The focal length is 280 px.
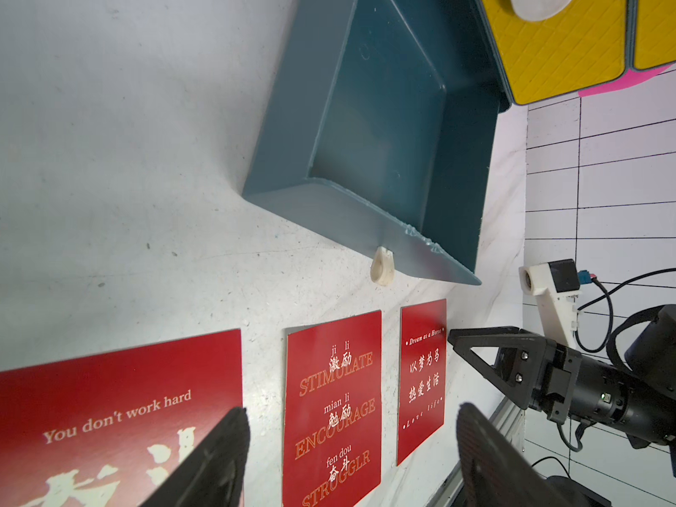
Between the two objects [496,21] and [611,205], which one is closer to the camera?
[496,21]

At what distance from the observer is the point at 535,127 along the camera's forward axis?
0.630 metres

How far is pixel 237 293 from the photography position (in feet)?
0.497

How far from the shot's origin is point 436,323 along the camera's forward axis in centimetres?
32.1

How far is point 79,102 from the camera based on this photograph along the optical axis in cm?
10.6

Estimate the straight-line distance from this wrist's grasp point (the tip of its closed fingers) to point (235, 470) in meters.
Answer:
0.036

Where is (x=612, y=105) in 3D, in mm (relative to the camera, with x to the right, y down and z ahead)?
(534, -270, 541)

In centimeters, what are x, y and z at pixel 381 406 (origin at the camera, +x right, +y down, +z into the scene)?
(3.8, 12.5, 24.7)

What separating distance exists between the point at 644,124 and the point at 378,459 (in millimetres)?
709

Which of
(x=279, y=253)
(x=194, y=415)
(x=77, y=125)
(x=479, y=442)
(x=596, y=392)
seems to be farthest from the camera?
(x=596, y=392)

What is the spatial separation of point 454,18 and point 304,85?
7.10 inches

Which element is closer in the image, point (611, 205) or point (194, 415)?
point (194, 415)

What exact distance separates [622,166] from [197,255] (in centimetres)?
74.5

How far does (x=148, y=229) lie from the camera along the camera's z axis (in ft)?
0.401

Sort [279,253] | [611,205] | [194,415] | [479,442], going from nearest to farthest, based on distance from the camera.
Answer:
1. [479,442]
2. [194,415]
3. [279,253]
4. [611,205]

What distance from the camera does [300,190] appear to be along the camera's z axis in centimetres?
11.7

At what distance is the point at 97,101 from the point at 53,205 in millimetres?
40

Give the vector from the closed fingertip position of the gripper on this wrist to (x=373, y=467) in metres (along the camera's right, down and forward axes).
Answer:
(0.028, 0.120, 0.147)

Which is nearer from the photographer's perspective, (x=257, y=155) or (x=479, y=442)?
(x=479, y=442)

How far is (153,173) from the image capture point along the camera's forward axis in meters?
0.123

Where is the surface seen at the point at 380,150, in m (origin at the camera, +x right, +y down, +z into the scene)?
(0.036, -0.079, 0.233)

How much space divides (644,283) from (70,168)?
779 mm

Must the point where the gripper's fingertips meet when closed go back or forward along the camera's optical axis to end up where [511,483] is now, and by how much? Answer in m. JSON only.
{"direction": "back", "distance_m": 0.033}

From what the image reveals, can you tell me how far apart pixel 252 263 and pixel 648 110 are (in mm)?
752

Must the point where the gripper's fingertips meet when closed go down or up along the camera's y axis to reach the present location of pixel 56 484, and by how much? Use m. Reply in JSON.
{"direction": "down", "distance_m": 0.027}

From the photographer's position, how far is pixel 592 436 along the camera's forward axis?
1.869 ft

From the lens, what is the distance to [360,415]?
227 mm
